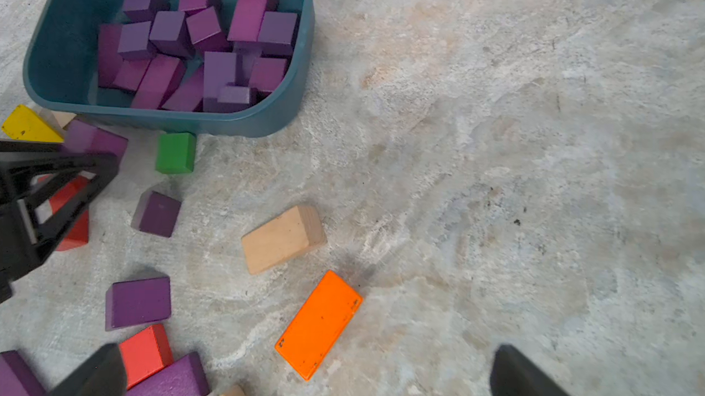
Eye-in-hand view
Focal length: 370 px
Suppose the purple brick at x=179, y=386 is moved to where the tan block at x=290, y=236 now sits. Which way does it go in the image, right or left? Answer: right
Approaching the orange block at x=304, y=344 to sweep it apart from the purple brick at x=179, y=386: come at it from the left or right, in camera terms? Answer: left
